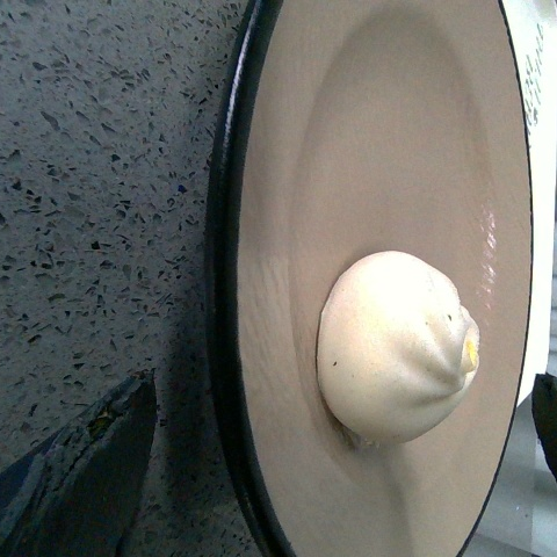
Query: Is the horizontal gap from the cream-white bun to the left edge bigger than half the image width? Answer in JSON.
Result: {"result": "yes"}
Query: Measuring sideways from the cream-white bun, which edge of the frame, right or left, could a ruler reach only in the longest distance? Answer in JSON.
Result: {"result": "left"}
